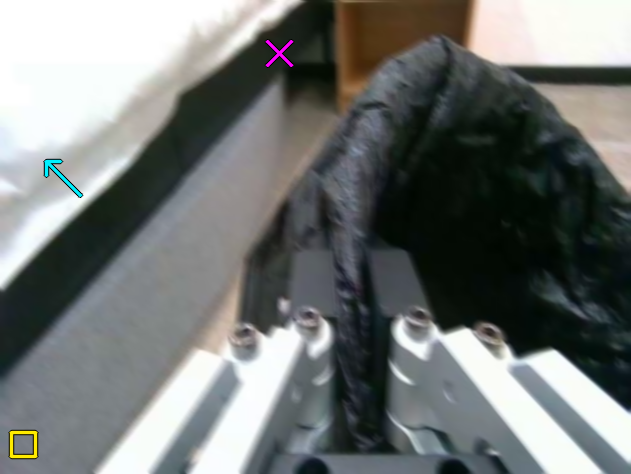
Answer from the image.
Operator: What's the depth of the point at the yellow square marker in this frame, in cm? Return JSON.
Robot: {"value_cm": 35.0}
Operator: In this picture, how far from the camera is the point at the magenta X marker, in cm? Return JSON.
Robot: {"value_cm": 82.5}
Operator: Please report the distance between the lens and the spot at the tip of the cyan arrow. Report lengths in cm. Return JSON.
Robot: {"value_cm": 28.0}
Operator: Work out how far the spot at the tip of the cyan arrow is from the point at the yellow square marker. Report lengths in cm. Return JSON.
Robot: {"value_cm": 24.3}
